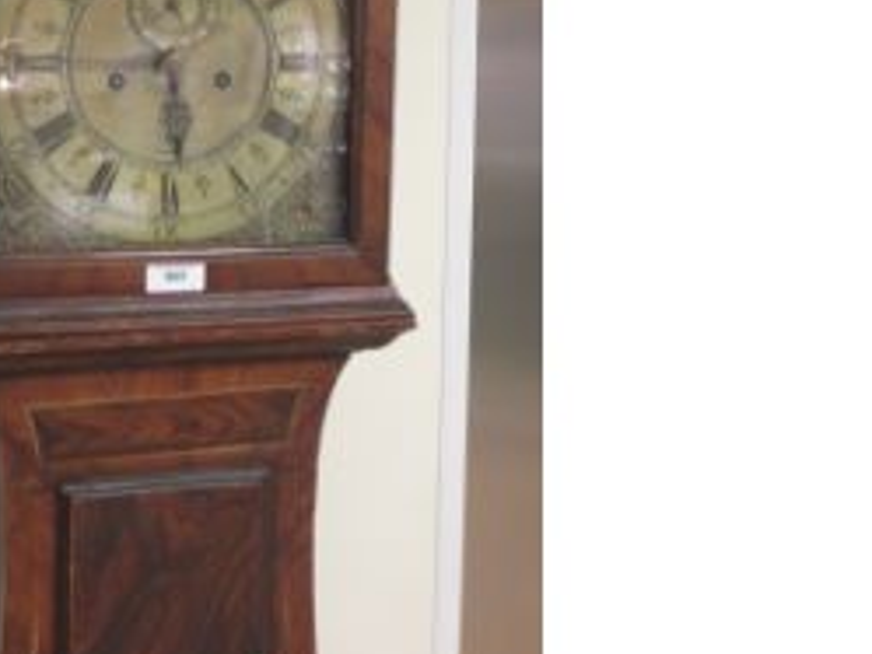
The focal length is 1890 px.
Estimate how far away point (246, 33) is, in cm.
156.6
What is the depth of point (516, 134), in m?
2.03
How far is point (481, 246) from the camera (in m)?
2.04
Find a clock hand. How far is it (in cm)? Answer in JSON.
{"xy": [173, 110], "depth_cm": 155.6}
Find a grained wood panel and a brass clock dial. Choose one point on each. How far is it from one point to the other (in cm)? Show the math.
Grained wood panel: at (166, 424), depth ≈ 157.8 cm
Brass clock dial: at (169, 22), depth ≈ 154.8 cm
Gap in the image plane ≈ 33.3 cm
Depth gap = 157.8 − 154.8 = 3.0 cm
Total distance = √(gap in the image plane² + depth gap²) = √(33.3² + 3.0²) = 33.4 cm
